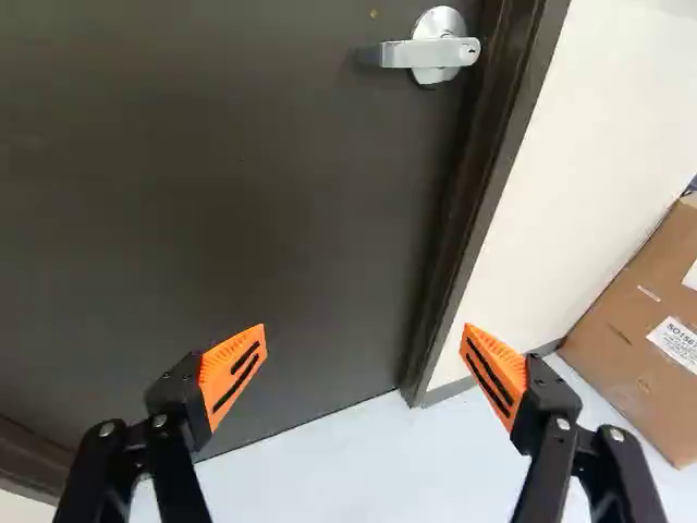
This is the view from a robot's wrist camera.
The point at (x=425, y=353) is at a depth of 726 mm.
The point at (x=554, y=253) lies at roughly 636 mm from the camera.
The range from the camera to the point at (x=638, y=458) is 91 mm.
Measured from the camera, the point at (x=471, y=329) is 173 mm away.
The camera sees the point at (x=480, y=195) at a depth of 429 mm.
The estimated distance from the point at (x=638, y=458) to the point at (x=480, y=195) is 401 mm.
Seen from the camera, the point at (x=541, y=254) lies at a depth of 617 mm.
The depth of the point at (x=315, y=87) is 326 mm.
